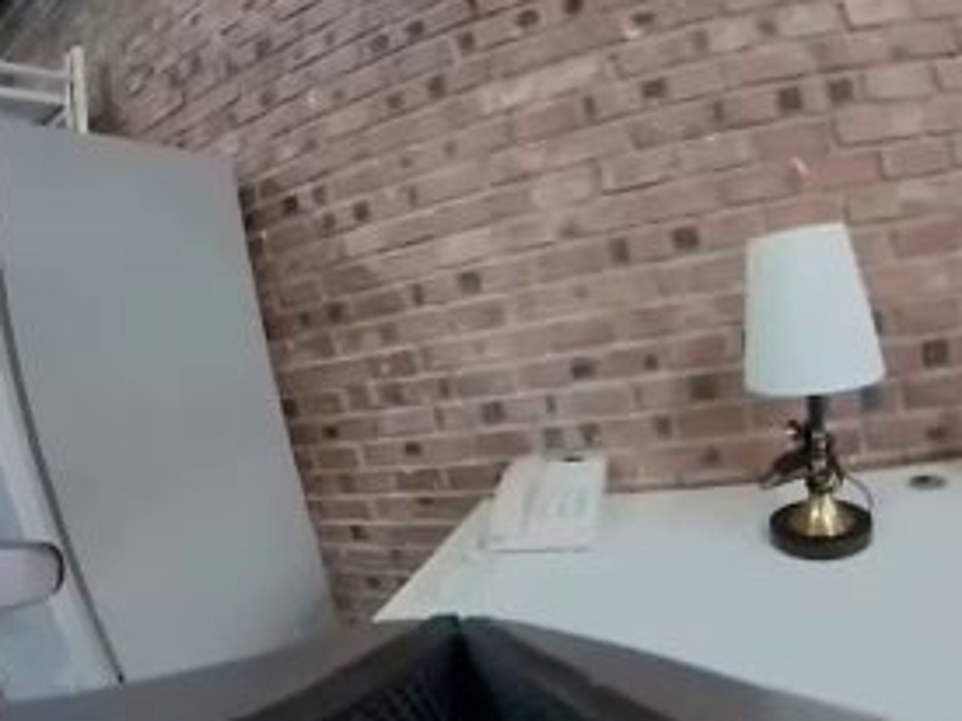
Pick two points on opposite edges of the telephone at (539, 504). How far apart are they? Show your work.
Actual size ≈ 15.8 cm
Edges: (494, 504), (599, 504)
Size in the image = 599 - 494 = 105 px
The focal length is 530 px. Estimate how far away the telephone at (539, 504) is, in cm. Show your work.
Depth = focal length · actual size / size in the image = 530 · 15.8 / 105 = 79.8 cm
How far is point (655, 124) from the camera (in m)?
0.759
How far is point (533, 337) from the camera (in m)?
0.887
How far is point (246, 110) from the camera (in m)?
1.025
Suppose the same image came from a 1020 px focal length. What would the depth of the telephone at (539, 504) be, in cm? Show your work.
Depth = focal length · actual size / size in the image = 1020 · 15.8 / 105 = 153.5 cm
